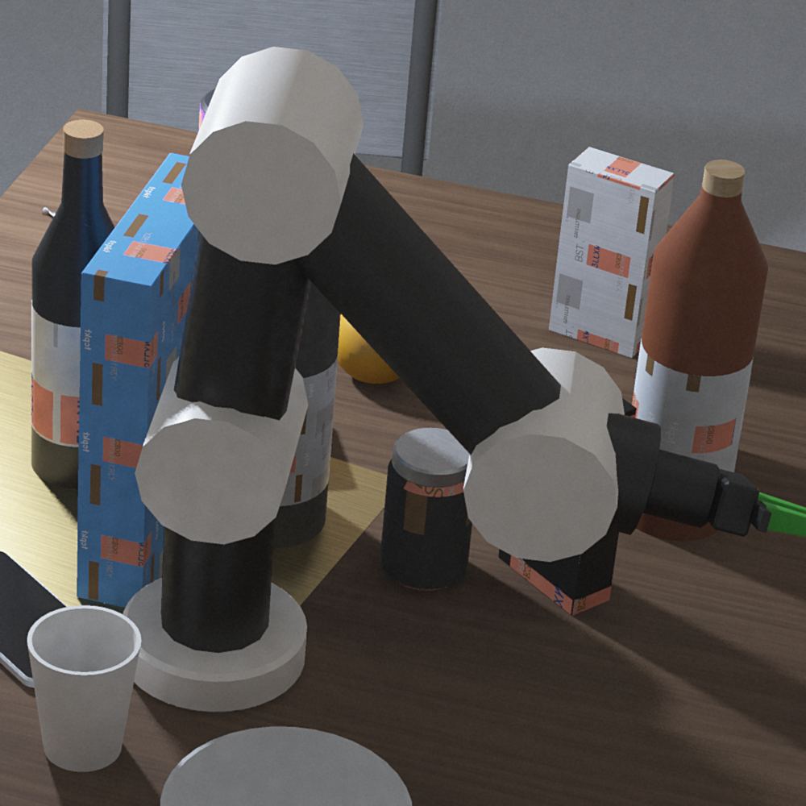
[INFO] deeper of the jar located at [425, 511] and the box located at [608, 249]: The box.
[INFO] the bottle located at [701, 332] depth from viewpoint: 7ft.
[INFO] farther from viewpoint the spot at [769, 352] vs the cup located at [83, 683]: The spot at [769, 352].
